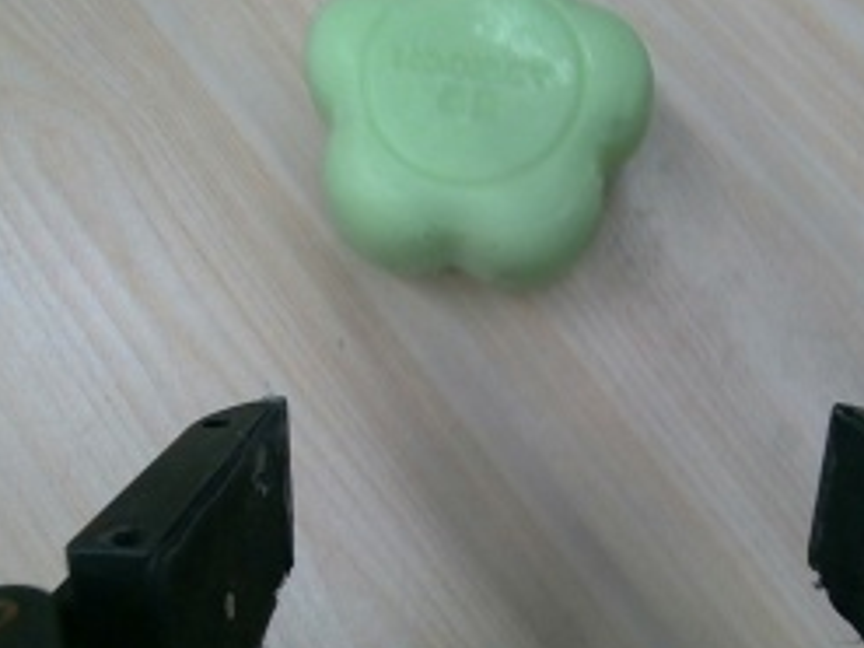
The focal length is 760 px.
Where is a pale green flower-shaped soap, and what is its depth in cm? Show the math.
Position in the image: (480, 82)
Edge pixels: (330, 126), (645, 126)
Span in pixels = 645 − 330 = 315 px
Real span ≈ 5.5 cm
Distance = focal length × real span / span in pixels = 760 × 5.5 / 315 = 13.3 cm
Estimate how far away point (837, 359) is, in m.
0.16
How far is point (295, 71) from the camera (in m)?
0.17
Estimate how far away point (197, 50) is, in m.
0.17
